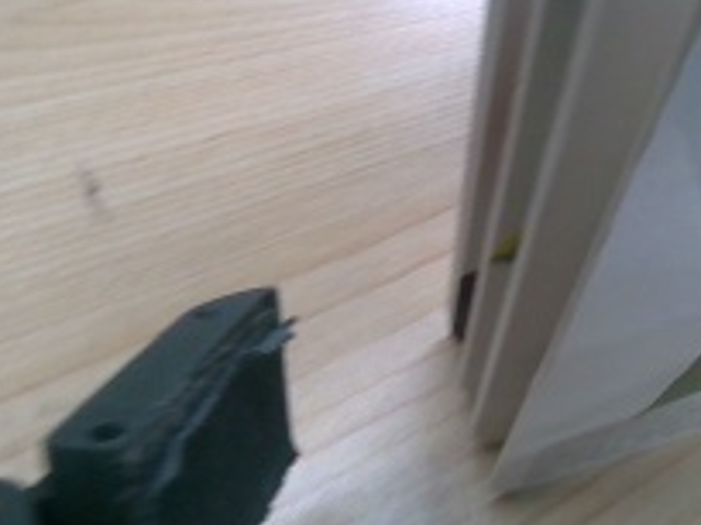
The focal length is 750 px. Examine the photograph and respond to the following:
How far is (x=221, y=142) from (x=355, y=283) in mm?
51

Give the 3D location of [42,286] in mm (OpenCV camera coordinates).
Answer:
(-61, 5, 164)

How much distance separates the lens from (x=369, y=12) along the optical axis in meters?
0.212

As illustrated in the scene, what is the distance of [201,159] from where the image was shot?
183mm

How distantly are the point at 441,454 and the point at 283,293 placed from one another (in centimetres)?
4.8

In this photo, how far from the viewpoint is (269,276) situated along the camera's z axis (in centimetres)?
16.4

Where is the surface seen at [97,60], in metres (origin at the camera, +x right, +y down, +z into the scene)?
(-0.061, -0.050, 0.202)

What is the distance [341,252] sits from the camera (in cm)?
16.7

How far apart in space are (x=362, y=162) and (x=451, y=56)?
0.046m

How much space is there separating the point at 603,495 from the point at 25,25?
18.2 cm

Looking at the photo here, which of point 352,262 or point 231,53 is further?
point 231,53

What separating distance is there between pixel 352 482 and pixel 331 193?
0.223ft

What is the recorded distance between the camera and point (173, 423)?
0.230 feet

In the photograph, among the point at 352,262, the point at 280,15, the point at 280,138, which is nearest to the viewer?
the point at 352,262

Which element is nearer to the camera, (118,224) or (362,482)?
(362,482)

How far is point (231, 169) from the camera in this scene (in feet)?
0.593

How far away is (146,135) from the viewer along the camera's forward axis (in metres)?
0.187

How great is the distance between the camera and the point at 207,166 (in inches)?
7.14

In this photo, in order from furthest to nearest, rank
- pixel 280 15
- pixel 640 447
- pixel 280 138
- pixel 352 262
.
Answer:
pixel 280 15 > pixel 280 138 > pixel 352 262 > pixel 640 447

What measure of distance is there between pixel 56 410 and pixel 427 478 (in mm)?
69

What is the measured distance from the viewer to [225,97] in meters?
0.194

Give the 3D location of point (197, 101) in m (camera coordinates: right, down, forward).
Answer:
(-0.036, -0.039, 0.193)

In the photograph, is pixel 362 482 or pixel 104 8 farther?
pixel 104 8
